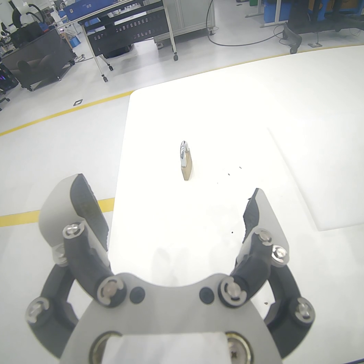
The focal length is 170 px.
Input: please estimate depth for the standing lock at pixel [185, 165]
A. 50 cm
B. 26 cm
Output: B. 26 cm
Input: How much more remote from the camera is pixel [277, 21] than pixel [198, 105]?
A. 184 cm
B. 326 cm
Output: A. 184 cm
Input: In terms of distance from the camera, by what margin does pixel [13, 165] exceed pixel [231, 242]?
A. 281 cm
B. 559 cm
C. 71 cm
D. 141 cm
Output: D. 141 cm
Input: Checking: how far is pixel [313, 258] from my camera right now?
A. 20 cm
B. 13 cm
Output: A. 20 cm
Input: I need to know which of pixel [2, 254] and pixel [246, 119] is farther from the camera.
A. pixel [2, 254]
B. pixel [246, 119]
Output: A. pixel [2, 254]
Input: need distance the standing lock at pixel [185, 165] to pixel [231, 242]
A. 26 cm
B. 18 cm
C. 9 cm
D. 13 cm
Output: D. 13 cm
